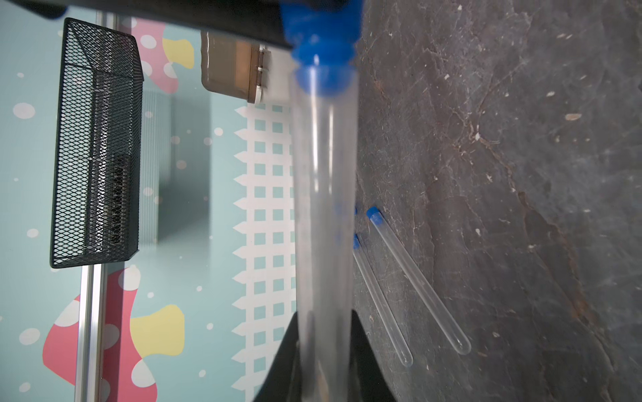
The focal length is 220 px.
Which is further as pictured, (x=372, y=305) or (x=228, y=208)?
(x=228, y=208)

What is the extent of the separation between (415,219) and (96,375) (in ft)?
2.219

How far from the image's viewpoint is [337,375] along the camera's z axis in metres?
0.063

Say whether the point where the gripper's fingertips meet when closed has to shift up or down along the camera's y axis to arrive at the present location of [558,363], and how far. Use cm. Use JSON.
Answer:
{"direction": "down", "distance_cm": 4.5}

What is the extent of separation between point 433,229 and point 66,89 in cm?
57.7

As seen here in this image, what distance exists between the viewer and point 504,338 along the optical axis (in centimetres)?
16.0

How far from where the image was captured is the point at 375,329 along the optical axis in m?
0.293

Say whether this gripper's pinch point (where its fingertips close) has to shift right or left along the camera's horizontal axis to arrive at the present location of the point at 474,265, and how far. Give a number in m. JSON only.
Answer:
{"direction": "right", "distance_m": 0.120}

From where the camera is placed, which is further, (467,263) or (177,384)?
(177,384)

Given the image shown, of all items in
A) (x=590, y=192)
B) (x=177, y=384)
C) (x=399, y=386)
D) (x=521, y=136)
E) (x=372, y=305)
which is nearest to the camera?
(x=590, y=192)

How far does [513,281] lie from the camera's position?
15.6 cm

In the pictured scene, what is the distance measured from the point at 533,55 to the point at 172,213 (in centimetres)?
64.9

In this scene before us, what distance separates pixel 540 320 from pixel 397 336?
0.148 m

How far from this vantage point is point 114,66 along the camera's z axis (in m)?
0.394

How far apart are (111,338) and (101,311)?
2.52 inches

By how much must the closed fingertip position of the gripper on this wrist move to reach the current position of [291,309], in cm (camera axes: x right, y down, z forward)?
(-9.4, 25.0, 53.4)

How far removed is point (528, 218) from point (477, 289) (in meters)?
0.064

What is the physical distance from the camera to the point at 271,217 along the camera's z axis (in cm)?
63.1

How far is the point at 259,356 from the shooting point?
22.98 inches

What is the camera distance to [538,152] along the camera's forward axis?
0.475ft

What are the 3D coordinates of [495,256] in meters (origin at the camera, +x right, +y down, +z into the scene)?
(0.127, 0.043, 0.166)

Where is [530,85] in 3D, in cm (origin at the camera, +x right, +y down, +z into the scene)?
(13.7, -6.8, 14.9)

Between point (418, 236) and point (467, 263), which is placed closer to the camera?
point (467, 263)

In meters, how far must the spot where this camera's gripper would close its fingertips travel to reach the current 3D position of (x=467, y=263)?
0.148

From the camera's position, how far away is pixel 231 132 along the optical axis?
60.9 centimetres

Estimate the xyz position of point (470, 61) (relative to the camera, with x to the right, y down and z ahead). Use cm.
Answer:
(12.0, -10.3, 18.5)

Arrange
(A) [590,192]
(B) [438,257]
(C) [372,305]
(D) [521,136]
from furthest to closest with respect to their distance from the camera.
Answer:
1. (C) [372,305]
2. (B) [438,257]
3. (D) [521,136]
4. (A) [590,192]
